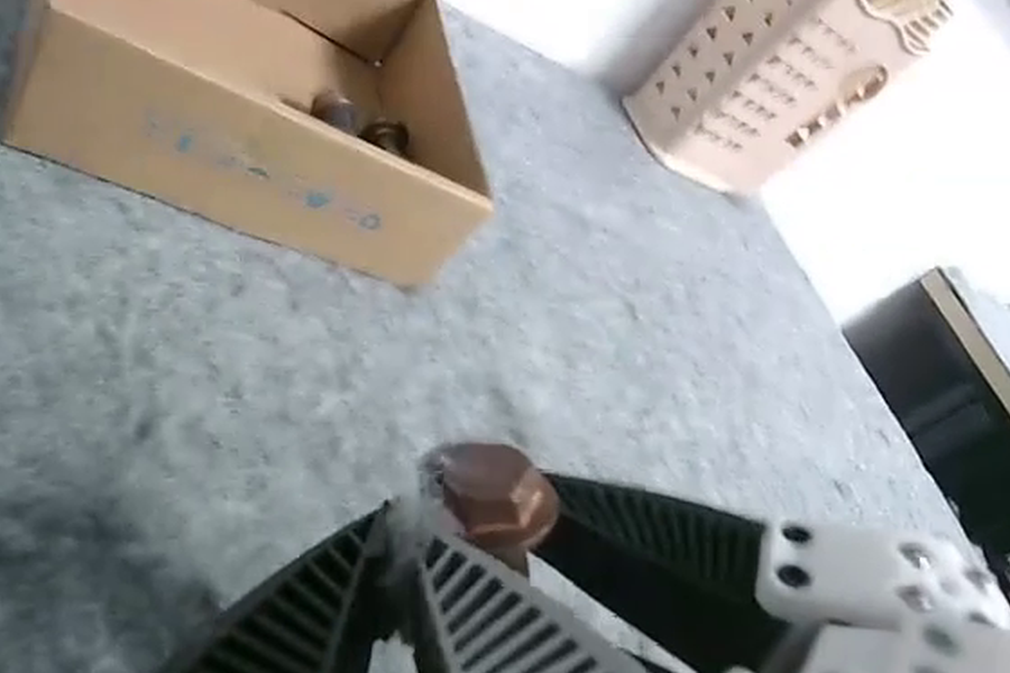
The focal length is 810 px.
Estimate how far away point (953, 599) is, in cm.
13.8
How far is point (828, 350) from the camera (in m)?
0.598
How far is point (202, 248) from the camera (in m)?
0.267
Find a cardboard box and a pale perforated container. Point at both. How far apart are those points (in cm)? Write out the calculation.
Cardboard box: at (211, 139), depth ≈ 24.9 cm
Pale perforated container: at (767, 62), depth ≈ 55.0 cm
Offset in the image plane ≈ 32.6 cm
Depth offset = 55.0 - 24.9 = 30.1 cm
Total distance = √(offset in the image plane² + depth offset²) = √(32.6² + 30.1²) = 44.4 cm
